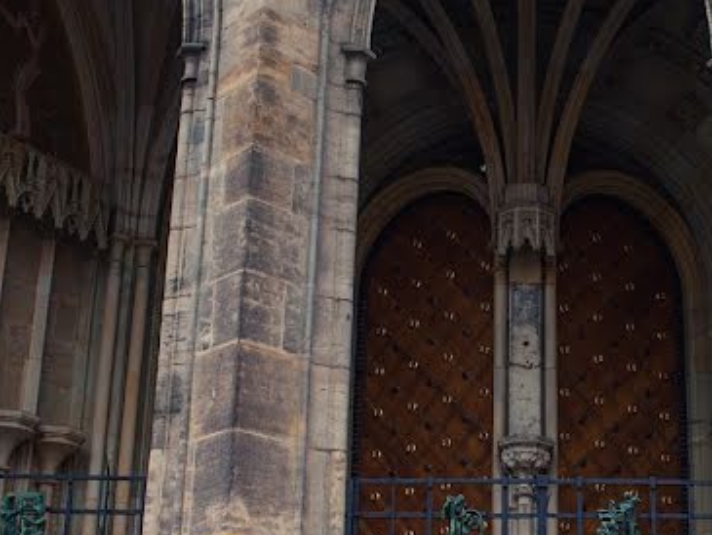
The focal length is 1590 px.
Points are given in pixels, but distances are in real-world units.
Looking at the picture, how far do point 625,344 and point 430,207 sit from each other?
2.35 meters

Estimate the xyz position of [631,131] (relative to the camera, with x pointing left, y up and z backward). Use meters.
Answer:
(-2.65, 1.31, -15.21)

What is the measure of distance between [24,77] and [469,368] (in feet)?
15.4

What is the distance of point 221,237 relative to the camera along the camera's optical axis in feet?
30.2

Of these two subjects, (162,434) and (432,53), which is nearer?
(162,434)

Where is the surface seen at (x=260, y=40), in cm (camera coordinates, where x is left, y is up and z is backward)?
(55, 134, -956)

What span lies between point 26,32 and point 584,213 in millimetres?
5446

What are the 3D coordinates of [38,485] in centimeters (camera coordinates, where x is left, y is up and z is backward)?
(248, -172, -1277)

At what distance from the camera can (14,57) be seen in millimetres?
13145

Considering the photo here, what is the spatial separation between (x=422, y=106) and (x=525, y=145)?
1424mm

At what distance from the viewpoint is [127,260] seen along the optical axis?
13468mm

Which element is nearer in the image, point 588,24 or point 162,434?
point 162,434

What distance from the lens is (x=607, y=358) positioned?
1471cm

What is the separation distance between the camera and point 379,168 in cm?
1536

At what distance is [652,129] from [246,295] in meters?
7.30

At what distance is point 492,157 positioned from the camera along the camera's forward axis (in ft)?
47.6

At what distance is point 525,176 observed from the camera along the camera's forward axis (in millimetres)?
14361

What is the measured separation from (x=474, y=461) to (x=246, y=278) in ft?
19.3

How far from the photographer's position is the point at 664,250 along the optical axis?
1526 cm

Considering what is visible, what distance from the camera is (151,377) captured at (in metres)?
13.5

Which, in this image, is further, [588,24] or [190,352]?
[588,24]
